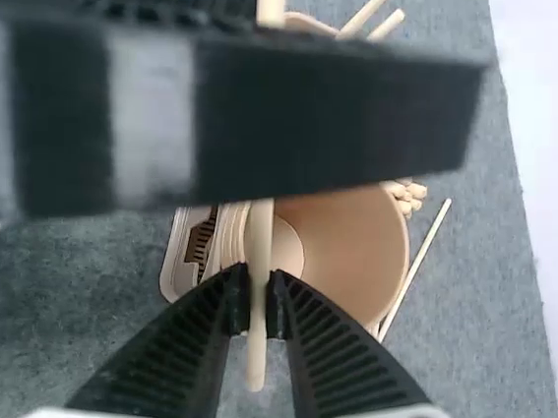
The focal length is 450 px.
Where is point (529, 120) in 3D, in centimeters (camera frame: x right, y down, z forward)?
(29.5, -10.4, 52.8)

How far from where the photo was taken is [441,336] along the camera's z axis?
0.425m

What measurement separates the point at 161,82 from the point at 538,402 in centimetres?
53.4

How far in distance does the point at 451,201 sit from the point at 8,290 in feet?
1.302

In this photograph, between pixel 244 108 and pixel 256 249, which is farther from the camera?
pixel 256 249

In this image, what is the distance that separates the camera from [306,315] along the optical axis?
11.4 cm

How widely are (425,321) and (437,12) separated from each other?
1.173ft

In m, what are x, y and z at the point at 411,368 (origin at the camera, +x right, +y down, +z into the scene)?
(0.119, 0.143, 0.404)

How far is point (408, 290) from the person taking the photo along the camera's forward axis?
420mm

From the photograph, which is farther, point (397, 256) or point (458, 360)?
point (458, 360)

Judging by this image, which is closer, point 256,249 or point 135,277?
point 256,249

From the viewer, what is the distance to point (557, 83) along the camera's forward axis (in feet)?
1.641

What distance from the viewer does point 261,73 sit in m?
0.085

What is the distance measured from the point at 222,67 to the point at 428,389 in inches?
15.86

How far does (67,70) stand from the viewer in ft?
0.233

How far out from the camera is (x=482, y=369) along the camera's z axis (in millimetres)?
439

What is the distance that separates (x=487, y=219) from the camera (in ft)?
1.568

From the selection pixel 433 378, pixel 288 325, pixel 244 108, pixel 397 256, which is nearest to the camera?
pixel 244 108

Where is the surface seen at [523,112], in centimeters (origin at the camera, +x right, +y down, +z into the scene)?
(29.0, -11.5, 53.4)

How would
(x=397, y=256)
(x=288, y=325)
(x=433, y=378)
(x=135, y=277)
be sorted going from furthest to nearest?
(x=433, y=378)
(x=135, y=277)
(x=397, y=256)
(x=288, y=325)

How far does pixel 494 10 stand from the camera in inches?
21.87

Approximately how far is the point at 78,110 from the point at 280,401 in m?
0.320

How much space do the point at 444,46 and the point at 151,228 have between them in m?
0.400
